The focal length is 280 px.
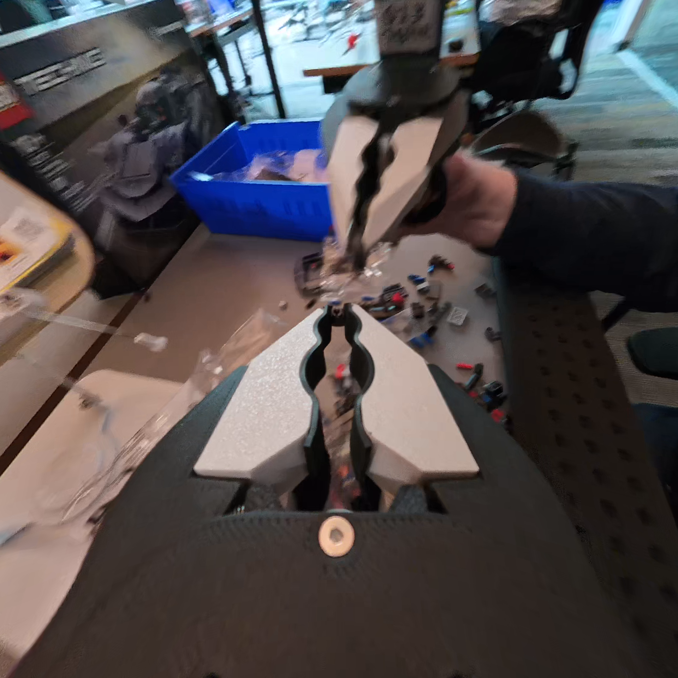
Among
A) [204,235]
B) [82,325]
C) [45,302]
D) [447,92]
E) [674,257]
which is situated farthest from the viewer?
[204,235]

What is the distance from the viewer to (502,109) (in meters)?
1.81

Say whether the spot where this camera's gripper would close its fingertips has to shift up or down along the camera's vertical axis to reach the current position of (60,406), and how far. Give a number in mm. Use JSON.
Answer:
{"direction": "down", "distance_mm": 95}

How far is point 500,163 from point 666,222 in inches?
9.11

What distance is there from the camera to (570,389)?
257 millimetres

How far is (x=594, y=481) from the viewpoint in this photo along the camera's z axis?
0.21 m

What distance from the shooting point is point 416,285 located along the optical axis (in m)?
0.38

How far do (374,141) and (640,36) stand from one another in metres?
4.73

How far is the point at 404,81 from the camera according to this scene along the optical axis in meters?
0.18

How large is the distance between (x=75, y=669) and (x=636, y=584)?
0.948ft

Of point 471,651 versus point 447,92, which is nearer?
point 471,651

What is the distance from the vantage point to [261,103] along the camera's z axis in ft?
9.54

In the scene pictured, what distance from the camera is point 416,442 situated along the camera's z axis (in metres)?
0.07

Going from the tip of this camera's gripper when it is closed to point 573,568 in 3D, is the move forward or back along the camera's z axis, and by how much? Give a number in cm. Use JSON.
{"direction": "back", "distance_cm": 10.3}

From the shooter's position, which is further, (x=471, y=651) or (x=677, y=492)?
(x=677, y=492)

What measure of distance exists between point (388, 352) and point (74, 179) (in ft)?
1.50

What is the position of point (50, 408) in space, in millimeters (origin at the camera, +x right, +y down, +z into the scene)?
(-347, 83, 342)

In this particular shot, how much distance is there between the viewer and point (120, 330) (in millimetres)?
395

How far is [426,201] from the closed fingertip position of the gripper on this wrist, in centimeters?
10.5

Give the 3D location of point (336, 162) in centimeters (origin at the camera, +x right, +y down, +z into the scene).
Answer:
(-0.2, -10.6, 17.1)

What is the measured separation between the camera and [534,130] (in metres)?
0.39

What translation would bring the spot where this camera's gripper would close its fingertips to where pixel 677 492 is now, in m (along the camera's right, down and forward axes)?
(0.334, 0.166, 0.129)

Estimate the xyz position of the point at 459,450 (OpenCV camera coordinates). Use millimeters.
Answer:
(29, 26, 68)

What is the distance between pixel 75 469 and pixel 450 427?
374mm

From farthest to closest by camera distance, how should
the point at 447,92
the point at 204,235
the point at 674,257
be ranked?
the point at 204,235 → the point at 674,257 → the point at 447,92

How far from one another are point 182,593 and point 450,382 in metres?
0.08
